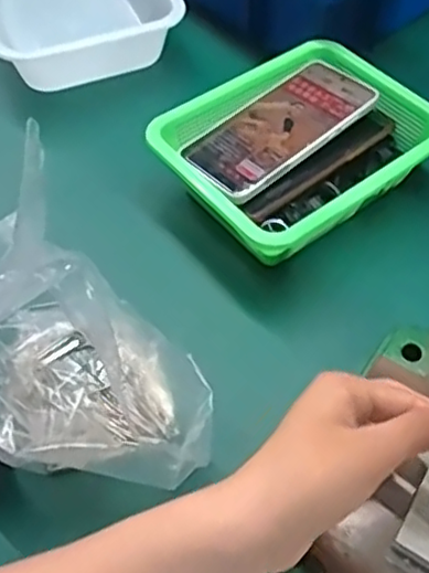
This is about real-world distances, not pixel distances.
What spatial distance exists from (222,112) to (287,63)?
0.252 ft

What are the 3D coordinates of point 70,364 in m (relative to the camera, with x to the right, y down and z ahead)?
(-0.099, 0.053, 0.492)

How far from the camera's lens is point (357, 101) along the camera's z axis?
1.862 ft

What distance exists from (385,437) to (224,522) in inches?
3.11

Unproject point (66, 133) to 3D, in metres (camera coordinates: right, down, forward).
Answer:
(-0.152, -0.159, 0.708)

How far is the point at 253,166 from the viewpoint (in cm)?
52.9

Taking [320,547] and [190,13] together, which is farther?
[190,13]

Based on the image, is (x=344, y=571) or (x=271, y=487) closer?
(x=271, y=487)

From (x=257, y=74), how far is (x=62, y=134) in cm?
23.5

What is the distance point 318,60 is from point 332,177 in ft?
0.393

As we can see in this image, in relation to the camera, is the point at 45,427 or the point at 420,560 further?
the point at 45,427

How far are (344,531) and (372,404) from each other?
3.23 inches

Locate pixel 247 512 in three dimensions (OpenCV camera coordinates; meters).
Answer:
(0.015, 0.096, 0.311)

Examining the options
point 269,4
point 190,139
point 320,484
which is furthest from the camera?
point 269,4

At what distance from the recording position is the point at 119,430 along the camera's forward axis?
0.456 metres

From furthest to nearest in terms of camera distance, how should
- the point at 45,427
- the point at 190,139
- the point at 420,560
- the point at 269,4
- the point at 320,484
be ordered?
the point at 269,4 > the point at 190,139 > the point at 45,427 > the point at 420,560 > the point at 320,484

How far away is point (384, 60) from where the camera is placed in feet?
2.373

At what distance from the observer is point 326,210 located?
0.487 m

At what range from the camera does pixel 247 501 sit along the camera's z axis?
31.3 cm

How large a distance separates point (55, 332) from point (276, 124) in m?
0.241

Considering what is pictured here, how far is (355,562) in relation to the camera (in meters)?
0.374

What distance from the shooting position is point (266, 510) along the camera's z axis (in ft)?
1.019

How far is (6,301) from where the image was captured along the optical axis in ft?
1.418
